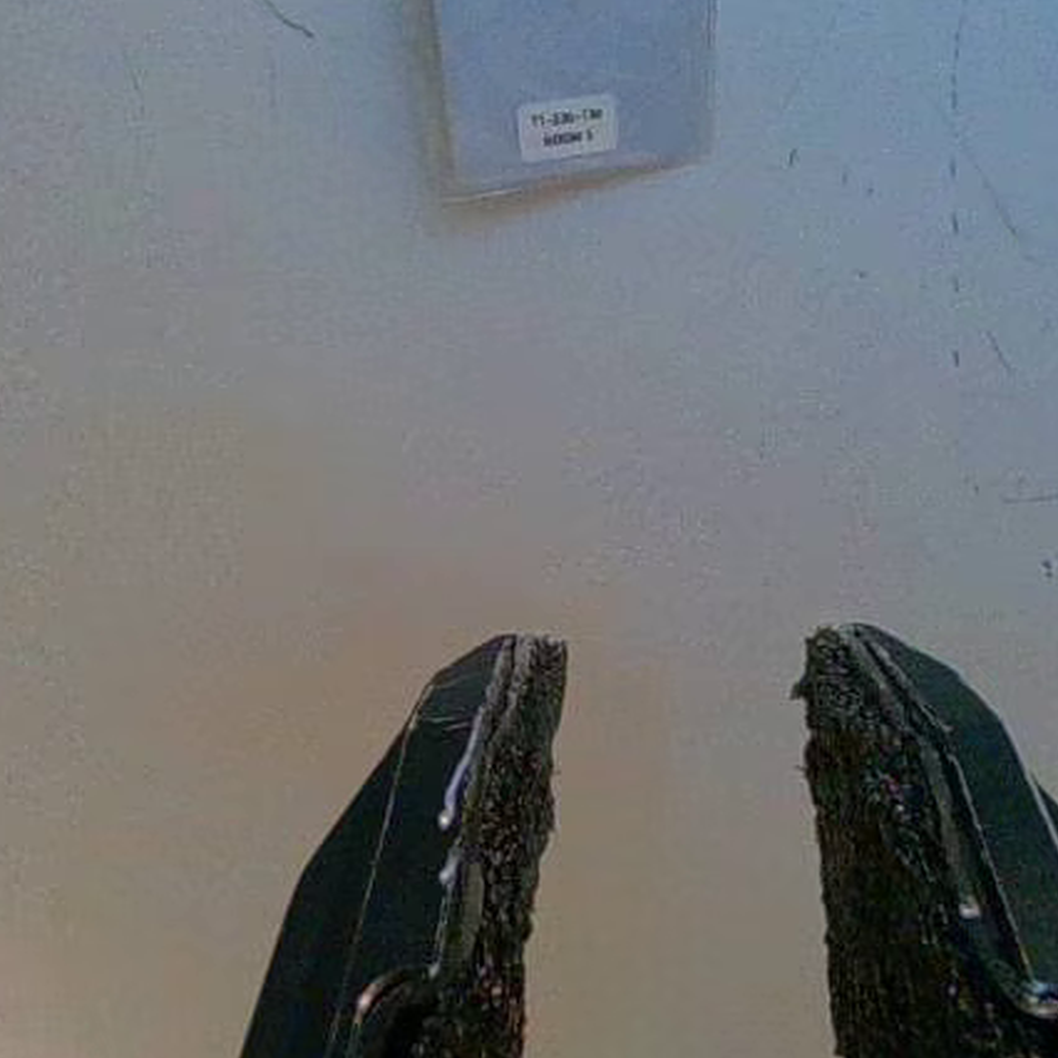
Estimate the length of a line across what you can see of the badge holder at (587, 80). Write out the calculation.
Actual span ≈ 5.6 cm
Edge pixels: (420, 80), (714, 80)
Span in the image = 714 - 420 = 294 px
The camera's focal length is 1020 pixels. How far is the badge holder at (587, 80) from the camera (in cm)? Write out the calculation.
Distance from the camera = focal length * actual span / span in the image = 1020 * 5.6 / 294 = 19.4 cm
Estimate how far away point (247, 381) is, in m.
0.240
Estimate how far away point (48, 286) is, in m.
0.227
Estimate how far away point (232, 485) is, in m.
0.258
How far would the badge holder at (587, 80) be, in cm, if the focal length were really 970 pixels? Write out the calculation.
Distance from the camera = focal length * actual span / span in the image = 970 * 5.6 / 294 = 18.5 cm
